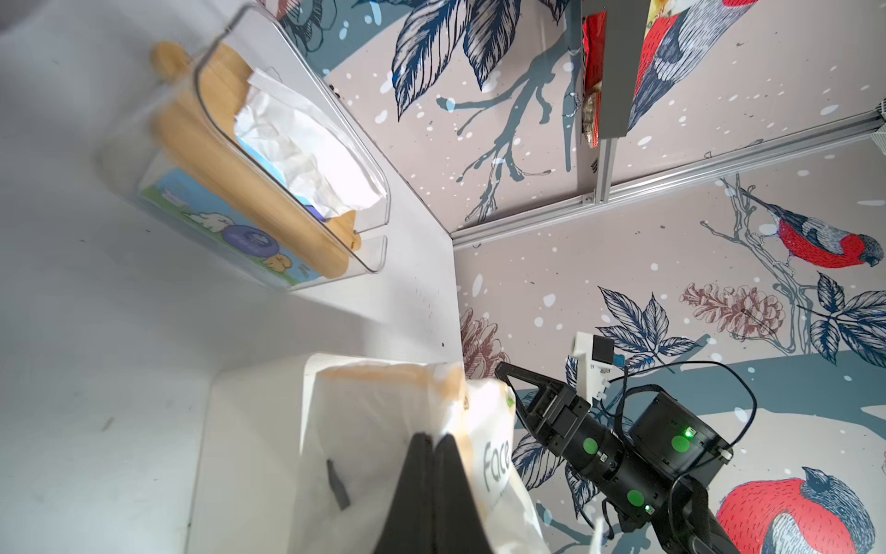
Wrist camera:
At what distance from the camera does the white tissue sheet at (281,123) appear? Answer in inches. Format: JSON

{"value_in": 9.0}

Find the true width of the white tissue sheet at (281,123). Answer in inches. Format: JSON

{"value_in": 2.2}

